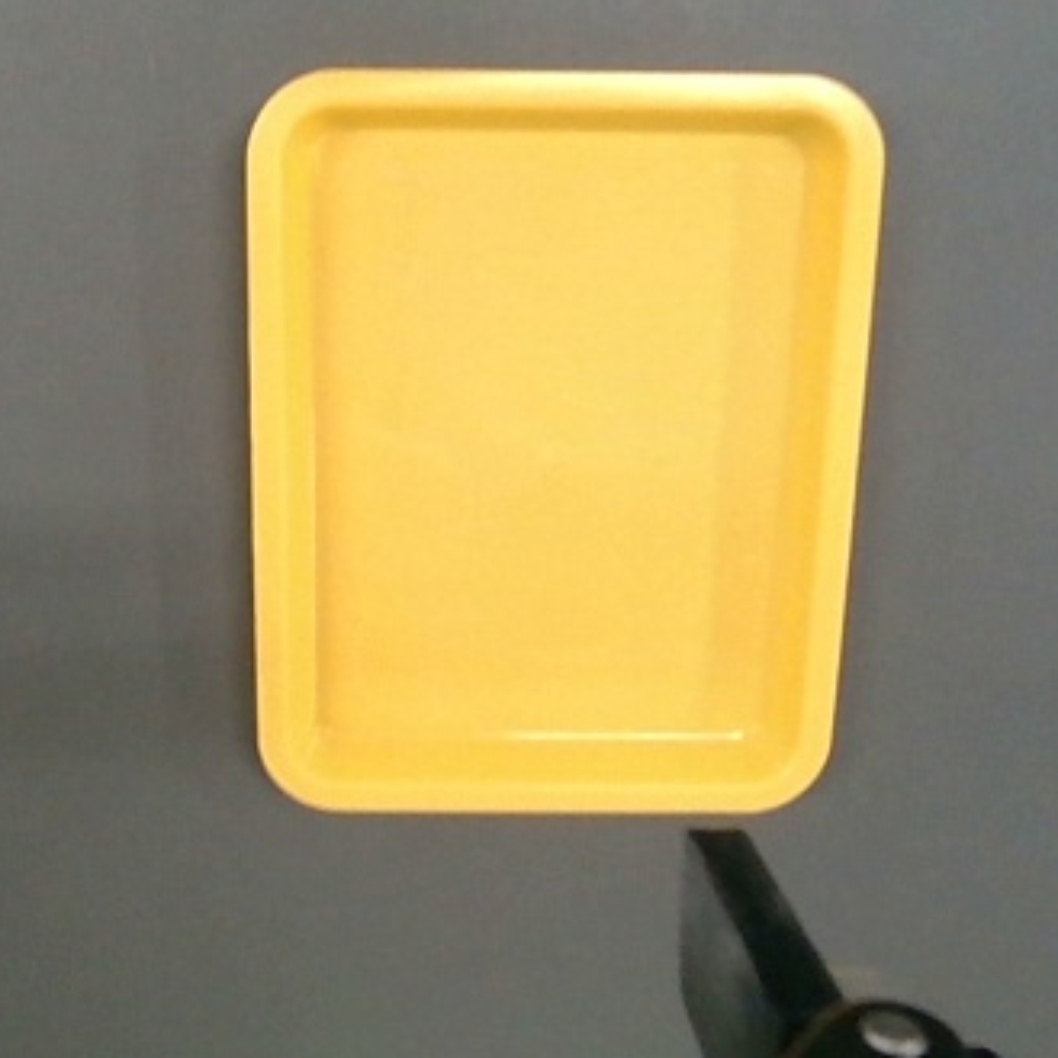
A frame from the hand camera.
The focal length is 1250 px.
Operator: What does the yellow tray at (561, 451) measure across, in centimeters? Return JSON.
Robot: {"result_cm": 26.6}
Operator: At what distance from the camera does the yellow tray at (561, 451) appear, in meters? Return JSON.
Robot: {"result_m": 0.572}
